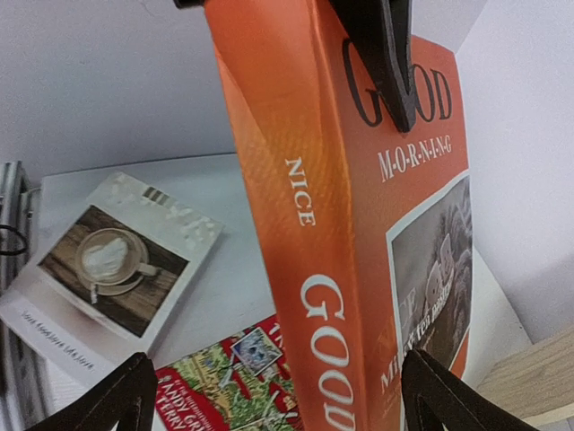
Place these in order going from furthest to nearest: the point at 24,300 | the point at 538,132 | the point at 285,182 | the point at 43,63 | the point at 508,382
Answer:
the point at 538,132 → the point at 508,382 → the point at 43,63 → the point at 24,300 → the point at 285,182

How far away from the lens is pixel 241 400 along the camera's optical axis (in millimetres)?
252

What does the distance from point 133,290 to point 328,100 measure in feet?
0.855

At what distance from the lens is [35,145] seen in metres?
0.306

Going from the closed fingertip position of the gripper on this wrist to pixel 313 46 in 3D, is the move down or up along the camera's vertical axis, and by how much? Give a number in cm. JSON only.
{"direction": "up", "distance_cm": 9.6}

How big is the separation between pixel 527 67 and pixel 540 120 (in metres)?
0.099

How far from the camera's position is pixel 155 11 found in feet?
0.850

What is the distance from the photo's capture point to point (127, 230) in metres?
0.297

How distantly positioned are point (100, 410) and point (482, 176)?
65.2 cm

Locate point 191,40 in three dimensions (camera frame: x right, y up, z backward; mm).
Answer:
(-103, 203, -308)

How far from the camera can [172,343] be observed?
281mm

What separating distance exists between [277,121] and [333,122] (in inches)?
0.57

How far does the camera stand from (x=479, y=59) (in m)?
0.463

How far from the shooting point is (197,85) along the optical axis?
1.189ft

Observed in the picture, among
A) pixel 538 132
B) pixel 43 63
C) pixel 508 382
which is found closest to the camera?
pixel 43 63

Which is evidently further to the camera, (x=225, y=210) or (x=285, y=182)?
(x=225, y=210)

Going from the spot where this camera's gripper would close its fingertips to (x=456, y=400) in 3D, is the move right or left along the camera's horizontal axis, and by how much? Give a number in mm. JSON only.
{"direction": "right", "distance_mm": 45}

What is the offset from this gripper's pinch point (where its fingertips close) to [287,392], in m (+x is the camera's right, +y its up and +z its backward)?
(0.007, -0.120, -0.175)

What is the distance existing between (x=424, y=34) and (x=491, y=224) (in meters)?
0.381

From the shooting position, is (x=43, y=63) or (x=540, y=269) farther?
(x=540, y=269)

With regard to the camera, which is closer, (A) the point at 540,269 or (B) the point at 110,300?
(B) the point at 110,300

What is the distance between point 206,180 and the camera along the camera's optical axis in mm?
433

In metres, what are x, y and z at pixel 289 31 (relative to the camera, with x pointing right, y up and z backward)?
(0.002, 0.048, -0.071)

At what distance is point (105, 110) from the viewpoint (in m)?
0.326

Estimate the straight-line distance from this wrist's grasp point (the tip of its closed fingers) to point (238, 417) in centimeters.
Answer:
20.1

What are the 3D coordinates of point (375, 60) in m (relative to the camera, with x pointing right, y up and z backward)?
(0.030, 0.049, -0.086)

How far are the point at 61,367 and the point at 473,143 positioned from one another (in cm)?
71.1
